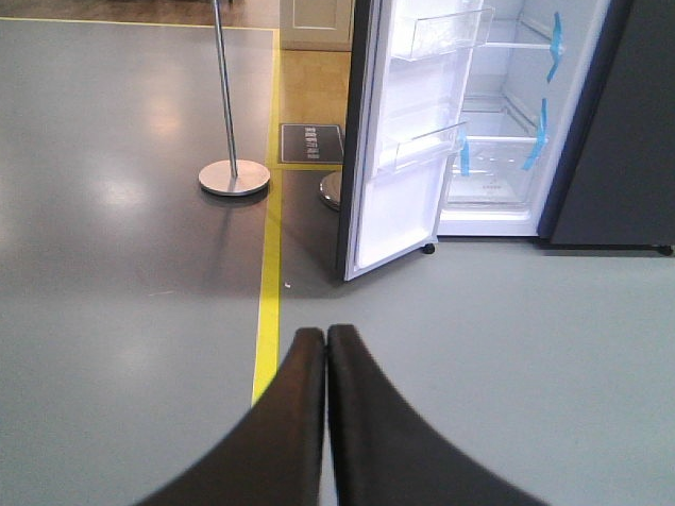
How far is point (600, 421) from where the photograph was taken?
47.92 inches

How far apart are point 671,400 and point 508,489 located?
4.820ft

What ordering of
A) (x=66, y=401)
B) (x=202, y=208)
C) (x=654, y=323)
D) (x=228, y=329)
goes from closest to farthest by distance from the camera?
(x=66, y=401) → (x=228, y=329) → (x=654, y=323) → (x=202, y=208)

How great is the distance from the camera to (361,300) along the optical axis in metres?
1.505

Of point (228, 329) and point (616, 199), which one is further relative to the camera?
point (616, 199)

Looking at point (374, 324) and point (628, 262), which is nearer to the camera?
point (374, 324)

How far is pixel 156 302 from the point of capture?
145.0 centimetres

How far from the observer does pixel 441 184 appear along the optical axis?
1.538m

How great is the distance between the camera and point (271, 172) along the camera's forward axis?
2.123m

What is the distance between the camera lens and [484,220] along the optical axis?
5.737 feet

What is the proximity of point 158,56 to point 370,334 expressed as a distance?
2800 millimetres

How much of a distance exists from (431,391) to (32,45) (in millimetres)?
3664

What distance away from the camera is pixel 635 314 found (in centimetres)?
152.1

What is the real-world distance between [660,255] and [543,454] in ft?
3.222

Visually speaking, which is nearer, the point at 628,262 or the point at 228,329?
the point at 228,329

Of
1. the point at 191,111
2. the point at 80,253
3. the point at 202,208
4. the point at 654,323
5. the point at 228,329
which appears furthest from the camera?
the point at 191,111

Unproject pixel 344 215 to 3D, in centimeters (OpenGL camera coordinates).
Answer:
(1.9, 10.0, -139.1)

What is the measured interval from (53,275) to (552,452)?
1378mm

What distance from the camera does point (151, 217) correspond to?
180.3 centimetres

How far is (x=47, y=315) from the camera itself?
4.571 ft

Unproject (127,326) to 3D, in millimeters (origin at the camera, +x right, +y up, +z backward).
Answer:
(-548, -192, -1371)

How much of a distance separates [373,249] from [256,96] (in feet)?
5.575

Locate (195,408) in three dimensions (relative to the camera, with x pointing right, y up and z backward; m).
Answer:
(-0.316, -0.344, -1.178)
